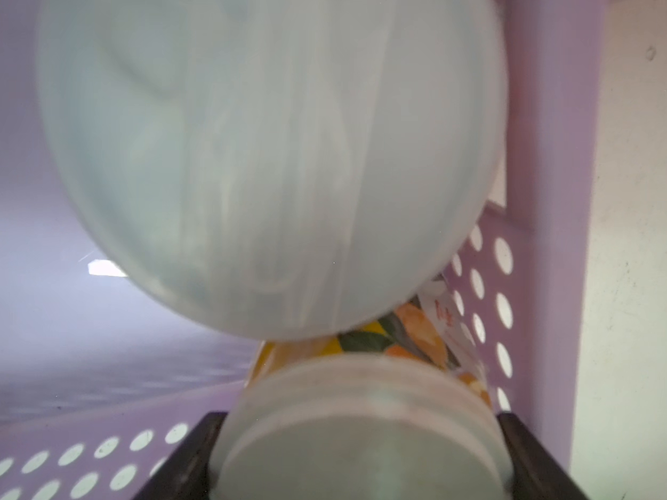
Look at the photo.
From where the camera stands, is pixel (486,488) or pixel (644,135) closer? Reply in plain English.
Of pixel (644,135) and pixel (486,488), the one nearer the lens is pixel (486,488).

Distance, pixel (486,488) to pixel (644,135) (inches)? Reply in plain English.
Pixel (486,488) and pixel (644,135) sit about 6.2 inches from each other.

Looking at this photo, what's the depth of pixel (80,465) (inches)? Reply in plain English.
The depth at pixel (80,465) is 6.4 inches.

